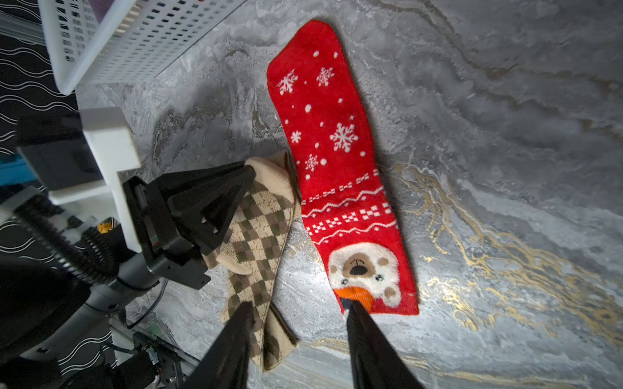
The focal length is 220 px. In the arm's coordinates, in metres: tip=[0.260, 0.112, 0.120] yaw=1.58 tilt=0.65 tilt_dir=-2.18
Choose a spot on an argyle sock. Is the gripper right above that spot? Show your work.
Argyle sock: pixel (255, 235)
Where the gripper would land: (371, 244)
Error right in the image ≈ -0.130 m
Error up in the image ≈ -0.014 m (measured in the arm's xy plane; from this camera angle, the point appears above the landing spot)
Image right, in the arm's axes = (cos(yaw), sin(yaw)) = (cos(1.58), sin(1.58)) = (-0.009, 1.000)
Image up, in the arm's axes = (-sin(yaw), cos(yaw)) = (-1.000, -0.009)
Move = error right × image right + error up × image up = -0.130 × (-0.009, 1.000) + (-0.014) × (-1.000, -0.009) = (0.015, -0.130) m
Goal = tip + move = (0.260, 0.112) + (0.015, -0.130) = (0.275, -0.018) m
Length of the move = √(0.015² + (-0.130)²) = 0.131 m
Lined up (within 0.02 m)? 0.131 ≥ 0.02, so no
